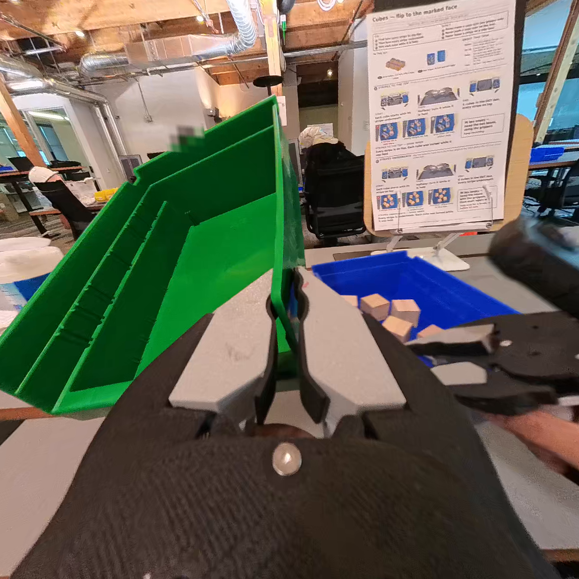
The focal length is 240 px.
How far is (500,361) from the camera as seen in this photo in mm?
170

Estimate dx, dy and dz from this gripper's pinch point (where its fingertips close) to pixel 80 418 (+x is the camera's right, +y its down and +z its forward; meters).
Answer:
(-0.156, 0.110, 0.028)

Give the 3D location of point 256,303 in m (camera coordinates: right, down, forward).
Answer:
(-0.014, 0.006, 0.100)

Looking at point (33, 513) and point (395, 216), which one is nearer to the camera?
point (33, 513)

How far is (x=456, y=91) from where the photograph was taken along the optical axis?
504 millimetres

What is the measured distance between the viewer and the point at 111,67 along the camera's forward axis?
14.341 ft

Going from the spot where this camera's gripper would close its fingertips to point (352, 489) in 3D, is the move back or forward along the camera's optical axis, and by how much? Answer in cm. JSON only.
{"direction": "back", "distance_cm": 10.7}

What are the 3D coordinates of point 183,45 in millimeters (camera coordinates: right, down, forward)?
(-1783, -4112, 4097)

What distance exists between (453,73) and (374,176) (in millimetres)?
242

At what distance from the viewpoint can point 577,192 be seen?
7.661 ft

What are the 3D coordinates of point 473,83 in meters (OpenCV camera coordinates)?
(0.378, -0.422, 0.499)

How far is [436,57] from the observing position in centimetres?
49.8

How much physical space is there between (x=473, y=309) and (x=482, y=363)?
0.20m

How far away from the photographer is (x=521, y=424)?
0.538 feet

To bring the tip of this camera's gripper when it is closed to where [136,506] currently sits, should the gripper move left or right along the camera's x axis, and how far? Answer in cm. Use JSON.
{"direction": "left", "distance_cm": 2.7}

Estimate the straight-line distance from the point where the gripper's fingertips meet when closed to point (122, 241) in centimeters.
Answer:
21.4

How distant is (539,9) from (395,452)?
7.87m

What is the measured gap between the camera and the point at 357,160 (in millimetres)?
1862

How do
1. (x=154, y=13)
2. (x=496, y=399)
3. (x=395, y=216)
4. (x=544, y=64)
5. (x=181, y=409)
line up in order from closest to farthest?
(x=181, y=409)
(x=496, y=399)
(x=395, y=216)
(x=154, y=13)
(x=544, y=64)

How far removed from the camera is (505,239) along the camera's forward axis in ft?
0.46

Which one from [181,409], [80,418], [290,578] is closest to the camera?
[290,578]

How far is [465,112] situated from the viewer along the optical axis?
509 mm

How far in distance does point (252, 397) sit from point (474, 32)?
0.78 metres

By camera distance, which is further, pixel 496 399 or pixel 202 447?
pixel 496 399

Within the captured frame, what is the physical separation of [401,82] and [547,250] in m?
0.57

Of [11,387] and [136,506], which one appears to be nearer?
[136,506]

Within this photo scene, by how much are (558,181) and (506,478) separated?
353.4cm
